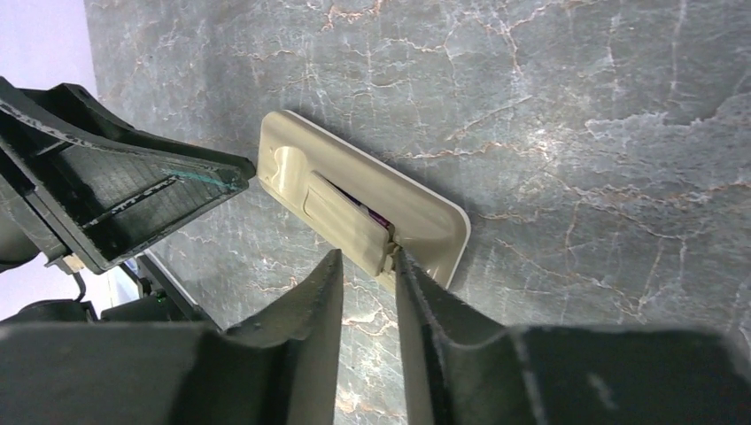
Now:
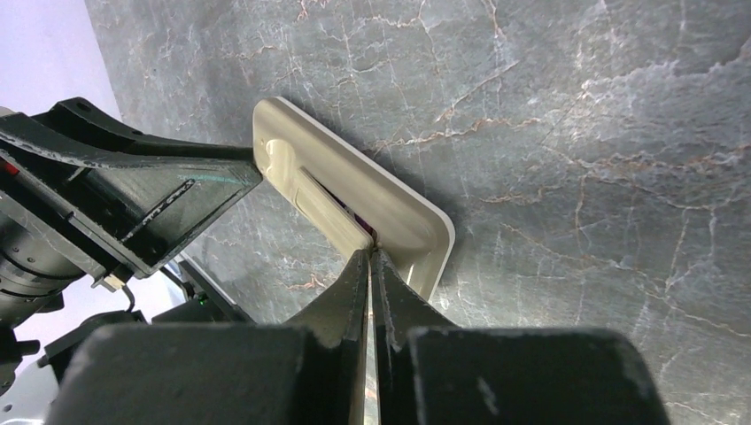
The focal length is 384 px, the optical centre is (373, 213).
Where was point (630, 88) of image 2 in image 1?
[626, 131]
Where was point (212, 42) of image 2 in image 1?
[224, 38]
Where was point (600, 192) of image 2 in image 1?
[591, 217]
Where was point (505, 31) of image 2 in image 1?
[522, 68]
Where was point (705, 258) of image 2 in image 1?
[674, 281]
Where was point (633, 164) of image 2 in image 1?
[622, 195]
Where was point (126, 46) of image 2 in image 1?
[121, 29]
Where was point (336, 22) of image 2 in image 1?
[361, 38]
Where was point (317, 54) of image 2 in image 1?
[336, 65]
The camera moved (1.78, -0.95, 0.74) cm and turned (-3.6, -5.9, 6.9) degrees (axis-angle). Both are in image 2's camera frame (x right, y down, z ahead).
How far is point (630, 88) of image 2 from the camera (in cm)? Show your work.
In image 1: (626, 131)
Lens distortion: small
Without the rotation = (626, 131) rotated by (3.6, 5.9, -6.9) degrees = (678, 62)
Shift in x = 678 - 630 = 48 px
Pixels from centre = 678 - 373 = 305 px
Depth = (focal length × move right - pixels from centre × move ahead) / shift = (384 × 1.78 - 305 × 0.74) / 48 = (683.52 - 225.7) / 48 = 457.82 / 48 = 9.5 cm
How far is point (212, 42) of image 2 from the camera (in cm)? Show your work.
In image 1: (224, 38)
Lens distortion: small
Without the rotation = (224, 38) rotated by (3.6, 5.9, -6.9) degrees = (243, 32)
Shift in x = 243 - 212 = 31 px
Pixels from centre = 243 - 373 = -130 px
Depth = (focal length × move right - pixels from centre × move ahead) / shift = (384 × 1.78 - (-130) × 0.74) / 31 = (683.52 - (-96.2)) / 31 = 779.72 / 31 = 25.2 cm
